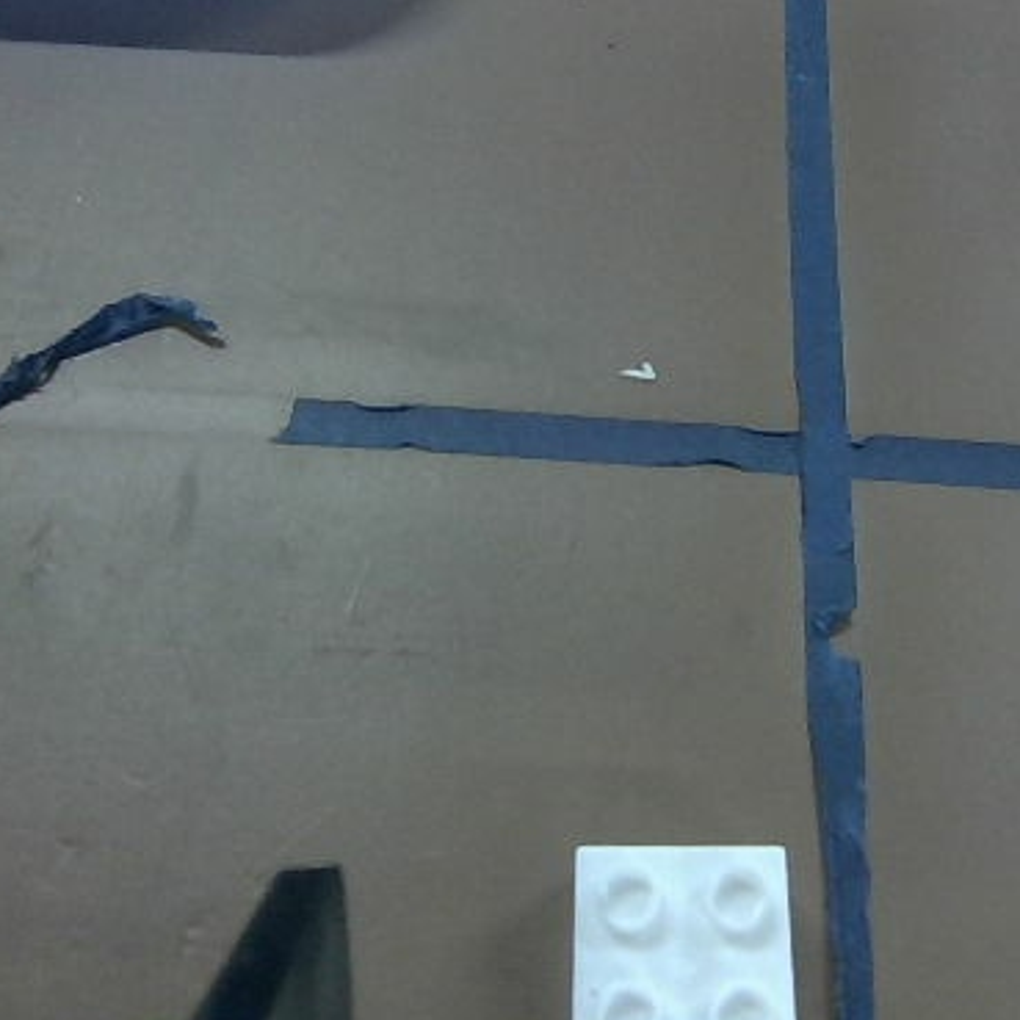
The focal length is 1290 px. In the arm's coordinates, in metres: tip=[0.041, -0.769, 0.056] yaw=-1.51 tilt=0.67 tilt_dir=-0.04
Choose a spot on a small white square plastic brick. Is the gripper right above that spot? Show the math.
Small white square plastic brick: pixel (681, 927)
Where the gripper would land: (705, 940)
Error right in the image ≈ -0.004 m
Error up in the image ≈ 0.002 m
Image right, in the arm's axes = (cos(yaw), sin(yaw)) = (cos(-1.51), sin(-1.51)) = (0.061, -0.998)
Image up, in the arm's axes = (-sin(yaw), cos(yaw)) = (0.998, 0.061)
Move = error right * image right + error up * image up = -0.004 * (0.061, -0.998) + 0.002 * (0.998, 0.061) = (0.002, 0.004) m
Target = tip + move = (0.041, -0.769) + (0.002, 0.004) = (0.043, -0.765) m
Distance to move = sqrt(0.002^2 + 0.004^2) = 0.004 m
Lined up (within 0.02 m)? 0.004 < 0.02, so yes
